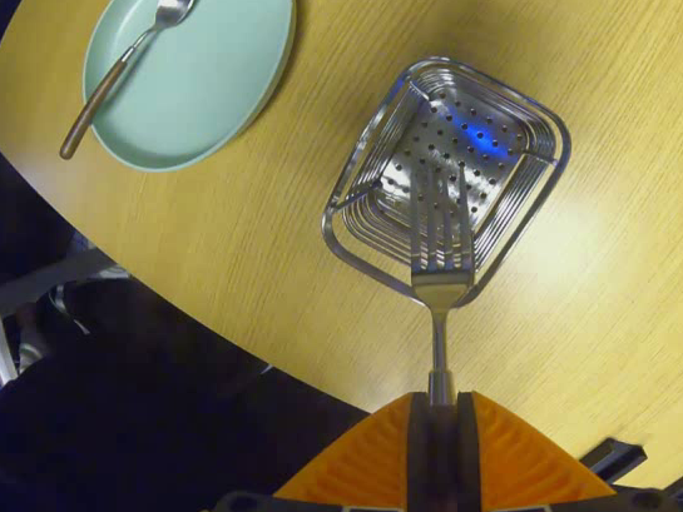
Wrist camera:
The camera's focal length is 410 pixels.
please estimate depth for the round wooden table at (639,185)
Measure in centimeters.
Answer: 20.0 cm
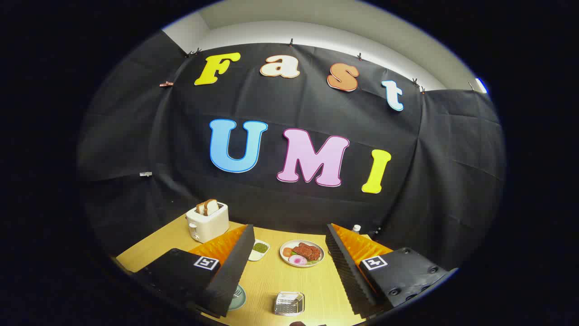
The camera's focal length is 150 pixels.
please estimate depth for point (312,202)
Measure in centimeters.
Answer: 80.6 cm
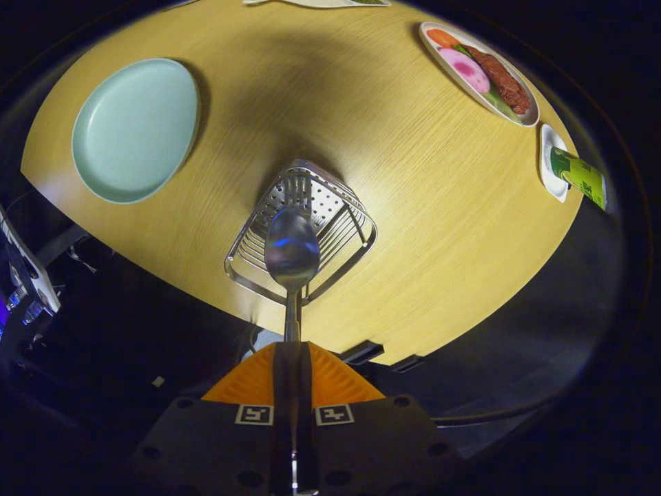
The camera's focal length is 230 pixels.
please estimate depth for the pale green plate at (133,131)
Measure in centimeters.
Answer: 15.2 cm
